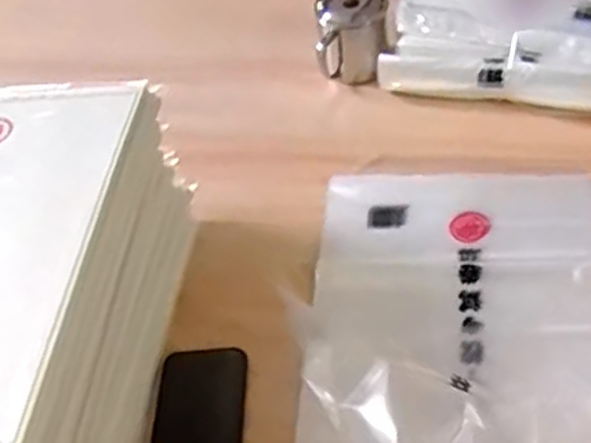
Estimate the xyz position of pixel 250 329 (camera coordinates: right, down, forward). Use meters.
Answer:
(-0.041, 0.100, 0.734)

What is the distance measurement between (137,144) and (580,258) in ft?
1.403

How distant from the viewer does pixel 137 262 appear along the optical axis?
0.700 m

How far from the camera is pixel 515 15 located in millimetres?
885

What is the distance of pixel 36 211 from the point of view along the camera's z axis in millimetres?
624

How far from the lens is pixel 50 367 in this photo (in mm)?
531

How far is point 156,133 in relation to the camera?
2.437ft

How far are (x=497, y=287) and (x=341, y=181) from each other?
8.78 inches

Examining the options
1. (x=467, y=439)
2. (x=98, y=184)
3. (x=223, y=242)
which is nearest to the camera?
(x=467, y=439)

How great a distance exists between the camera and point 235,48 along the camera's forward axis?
3.384 ft

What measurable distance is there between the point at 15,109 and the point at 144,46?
0.346 metres

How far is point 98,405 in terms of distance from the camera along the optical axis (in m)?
0.613

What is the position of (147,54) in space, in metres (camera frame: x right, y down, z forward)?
(-0.189, -0.214, 1.030)

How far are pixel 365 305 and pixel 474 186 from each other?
0.191 metres

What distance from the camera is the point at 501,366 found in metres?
0.678

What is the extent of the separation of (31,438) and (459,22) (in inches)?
25.51

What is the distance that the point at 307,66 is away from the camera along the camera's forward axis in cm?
101.9

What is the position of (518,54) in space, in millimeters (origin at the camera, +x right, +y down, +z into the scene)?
(254, -190, 871)

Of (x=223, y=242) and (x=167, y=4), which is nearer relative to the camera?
(x=223, y=242)

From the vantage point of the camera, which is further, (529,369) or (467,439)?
(529,369)

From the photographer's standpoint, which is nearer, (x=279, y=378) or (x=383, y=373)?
(x=383, y=373)

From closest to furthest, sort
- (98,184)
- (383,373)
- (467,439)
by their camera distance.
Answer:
(467,439) → (383,373) → (98,184)

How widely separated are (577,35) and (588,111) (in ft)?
0.285
